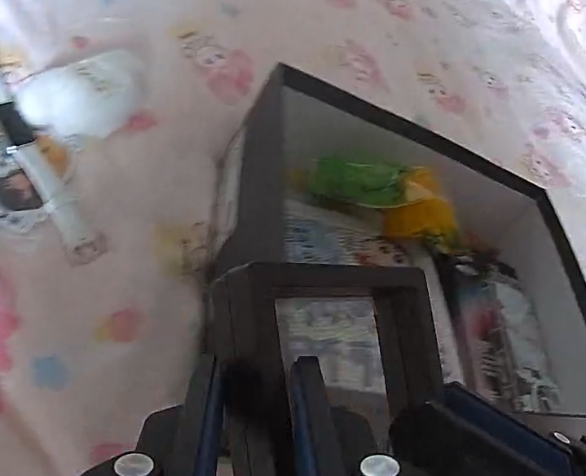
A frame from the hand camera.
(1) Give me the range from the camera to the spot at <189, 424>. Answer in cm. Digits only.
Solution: 9.1
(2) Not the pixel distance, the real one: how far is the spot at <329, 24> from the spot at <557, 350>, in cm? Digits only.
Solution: 45.9
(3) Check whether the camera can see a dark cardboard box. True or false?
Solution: true
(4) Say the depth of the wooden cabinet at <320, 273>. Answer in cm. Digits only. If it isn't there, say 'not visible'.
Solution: not visible
